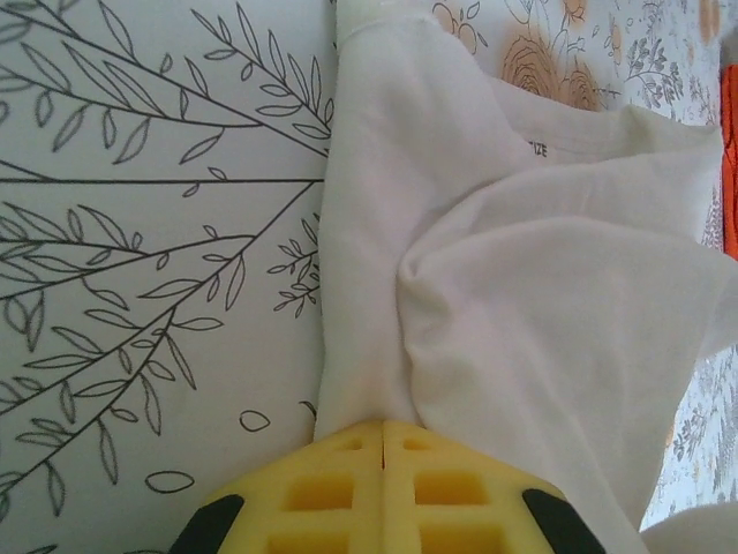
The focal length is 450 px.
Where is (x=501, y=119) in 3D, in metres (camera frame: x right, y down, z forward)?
(0.034, -0.042, 0.118)

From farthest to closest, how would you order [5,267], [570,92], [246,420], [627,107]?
[627,107] → [570,92] → [246,420] → [5,267]

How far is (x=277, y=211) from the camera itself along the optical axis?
0.08 m

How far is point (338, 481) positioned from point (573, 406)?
0.10m

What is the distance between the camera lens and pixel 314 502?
7.3 cm

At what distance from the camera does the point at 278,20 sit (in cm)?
7.9

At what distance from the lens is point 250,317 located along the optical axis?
3.02 inches

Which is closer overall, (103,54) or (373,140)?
(103,54)

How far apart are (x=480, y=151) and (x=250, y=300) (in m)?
0.07

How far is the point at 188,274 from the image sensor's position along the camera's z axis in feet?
0.23

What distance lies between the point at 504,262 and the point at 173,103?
8.3 centimetres

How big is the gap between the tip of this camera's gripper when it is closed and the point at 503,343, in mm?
44

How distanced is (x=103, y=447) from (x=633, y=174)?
6.87 inches

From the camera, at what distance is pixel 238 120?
0.07m

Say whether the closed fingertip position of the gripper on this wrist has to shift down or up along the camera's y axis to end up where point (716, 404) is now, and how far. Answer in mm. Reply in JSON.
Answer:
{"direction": "down", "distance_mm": 74}

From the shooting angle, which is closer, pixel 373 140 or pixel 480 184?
pixel 373 140

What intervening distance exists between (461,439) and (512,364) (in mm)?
27

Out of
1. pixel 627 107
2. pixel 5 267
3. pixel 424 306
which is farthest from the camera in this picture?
pixel 627 107

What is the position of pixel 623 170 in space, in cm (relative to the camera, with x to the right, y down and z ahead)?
(8.7, -3.7, 15.6)

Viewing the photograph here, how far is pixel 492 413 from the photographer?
0.357 ft

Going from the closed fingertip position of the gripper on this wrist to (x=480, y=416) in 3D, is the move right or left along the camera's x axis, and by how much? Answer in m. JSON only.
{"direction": "right", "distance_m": 0.024}

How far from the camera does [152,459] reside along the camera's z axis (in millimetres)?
66

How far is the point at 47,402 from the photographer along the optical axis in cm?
5.7

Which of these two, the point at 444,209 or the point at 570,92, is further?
the point at 570,92

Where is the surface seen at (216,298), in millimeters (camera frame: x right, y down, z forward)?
(-25, 3, 72)

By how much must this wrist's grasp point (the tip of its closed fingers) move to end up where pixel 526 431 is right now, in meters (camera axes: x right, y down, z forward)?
(0.039, 0.007, 0.025)

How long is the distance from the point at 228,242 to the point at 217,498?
1.54 inches
